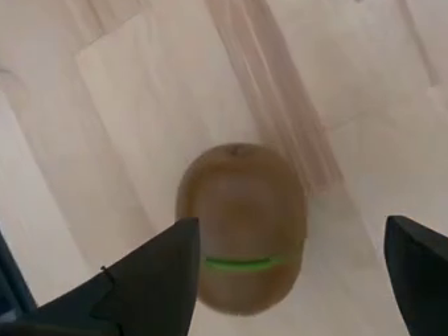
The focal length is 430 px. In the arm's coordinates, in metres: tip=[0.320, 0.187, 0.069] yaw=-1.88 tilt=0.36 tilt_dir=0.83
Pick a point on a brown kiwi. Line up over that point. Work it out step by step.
Brown kiwi: at (241, 191)
Going straight down, the gripper lands at: (333, 170)
Gap right in the image ~ -0.026 m
Gap up in the image ~ 0.000 m
Image right, in the arm's axes = (cos(yaw), sin(yaw)) = (cos(-1.88), sin(-1.88)) = (-0.304, -0.953)
Image up, in the arm's axes = (-sin(yaw), cos(yaw)) = (0.953, -0.304)
Move = gap right * image right + gap up * image up = -0.026 * (-0.304, -0.953) + 0.000 * (0.953, -0.304) = (0.008, 0.025) m
Target = tip + move = (0.320, 0.187) + (0.008, 0.025) = (0.328, 0.212) m
Distance to move = sqrt(0.008**2 + 0.025**2) = 0.026 m
Lined up already (within 0.02 m)? 0.026 >= 0.02, so no
